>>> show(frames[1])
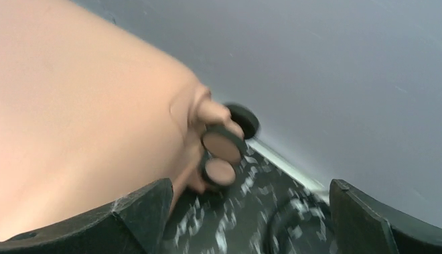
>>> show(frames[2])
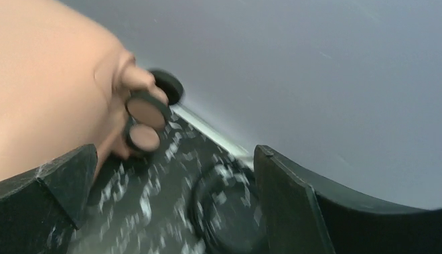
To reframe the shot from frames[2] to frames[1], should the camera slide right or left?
left

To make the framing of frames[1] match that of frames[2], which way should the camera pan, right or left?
right

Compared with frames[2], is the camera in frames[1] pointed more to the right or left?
left

